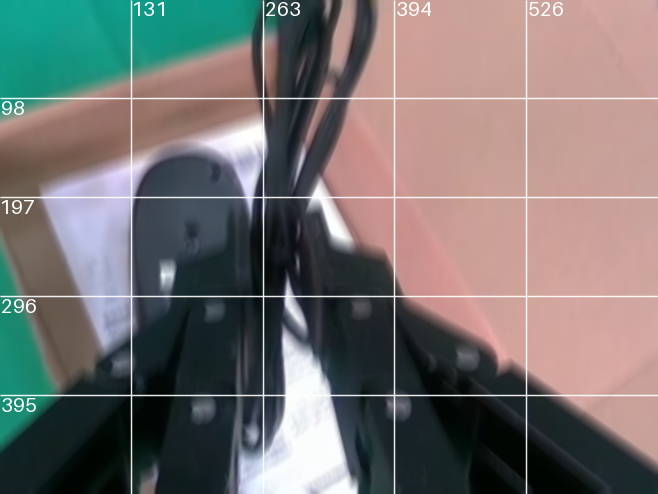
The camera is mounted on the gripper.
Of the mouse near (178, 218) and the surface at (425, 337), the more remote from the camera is the mouse near (178, 218).
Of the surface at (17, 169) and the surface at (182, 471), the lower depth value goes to the surface at (182, 471).
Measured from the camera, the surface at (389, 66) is 32 centimeters away.
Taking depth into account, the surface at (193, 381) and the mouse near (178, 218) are 21 centimeters apart.
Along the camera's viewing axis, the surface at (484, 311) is 29 centimeters out.
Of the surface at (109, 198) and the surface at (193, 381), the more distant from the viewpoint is the surface at (109, 198).
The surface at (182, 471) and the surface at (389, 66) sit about 27 centimeters from each other.
